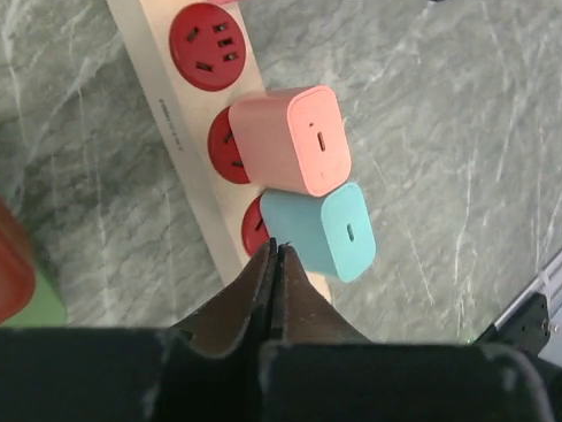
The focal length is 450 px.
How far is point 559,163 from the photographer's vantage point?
0.475 m

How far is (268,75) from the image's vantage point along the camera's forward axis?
0.865 feet

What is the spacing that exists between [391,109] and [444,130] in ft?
0.211

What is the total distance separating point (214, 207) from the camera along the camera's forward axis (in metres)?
0.215

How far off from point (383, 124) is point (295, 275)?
0.758 ft

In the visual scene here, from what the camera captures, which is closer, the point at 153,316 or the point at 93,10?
the point at 93,10

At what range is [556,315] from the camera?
519mm

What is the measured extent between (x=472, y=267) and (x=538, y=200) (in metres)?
0.122

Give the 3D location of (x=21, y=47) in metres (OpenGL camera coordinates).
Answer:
(-0.113, 0.071, -0.196)

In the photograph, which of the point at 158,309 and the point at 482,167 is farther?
the point at 482,167

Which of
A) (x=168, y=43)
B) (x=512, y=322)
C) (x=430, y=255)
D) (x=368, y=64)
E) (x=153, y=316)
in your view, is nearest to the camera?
(x=168, y=43)

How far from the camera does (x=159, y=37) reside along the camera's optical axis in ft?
0.593

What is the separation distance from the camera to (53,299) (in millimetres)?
193

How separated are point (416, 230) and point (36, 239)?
0.879 ft

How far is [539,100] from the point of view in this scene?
0.432 m

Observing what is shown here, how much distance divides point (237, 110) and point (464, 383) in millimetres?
174

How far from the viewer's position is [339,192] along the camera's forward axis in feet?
0.623

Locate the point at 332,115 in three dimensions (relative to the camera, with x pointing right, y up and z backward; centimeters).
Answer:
(2.1, 3.9, -18.2)

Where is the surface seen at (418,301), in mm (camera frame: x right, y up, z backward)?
(117, -77, -377)

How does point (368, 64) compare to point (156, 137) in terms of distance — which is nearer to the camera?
point (156, 137)

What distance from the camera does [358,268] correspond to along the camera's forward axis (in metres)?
0.203

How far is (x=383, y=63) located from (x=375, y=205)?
3.97 inches

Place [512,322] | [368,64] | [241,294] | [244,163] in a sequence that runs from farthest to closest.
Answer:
[512,322], [368,64], [244,163], [241,294]
